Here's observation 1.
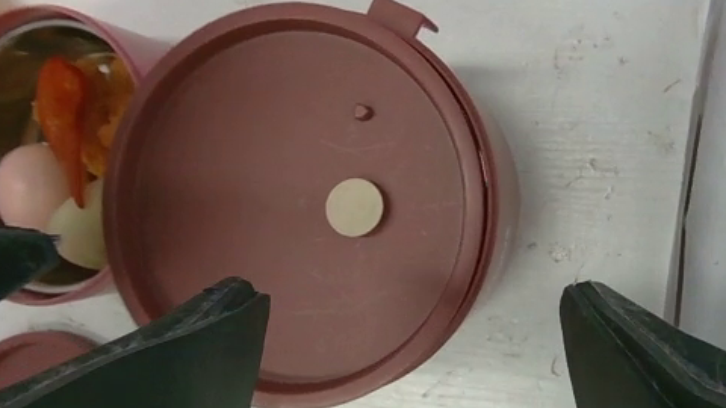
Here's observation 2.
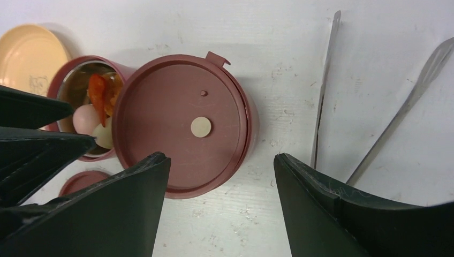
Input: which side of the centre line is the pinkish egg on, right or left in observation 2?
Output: left
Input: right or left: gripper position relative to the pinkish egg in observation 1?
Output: right
